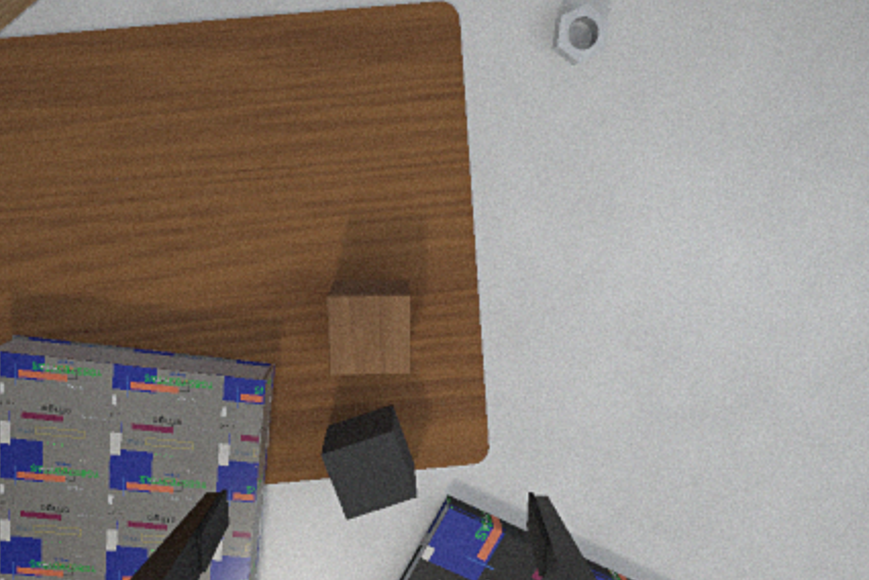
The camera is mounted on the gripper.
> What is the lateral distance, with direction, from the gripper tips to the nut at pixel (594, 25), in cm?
10.1 centimetres right.
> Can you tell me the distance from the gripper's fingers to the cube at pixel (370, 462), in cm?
22.9 centimetres.
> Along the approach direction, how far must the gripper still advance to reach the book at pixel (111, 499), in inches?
8.3 inches.
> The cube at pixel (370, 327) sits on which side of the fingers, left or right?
Left.
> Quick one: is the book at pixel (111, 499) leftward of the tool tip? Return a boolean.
True
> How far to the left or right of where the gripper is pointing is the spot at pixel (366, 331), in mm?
20 millimetres left.
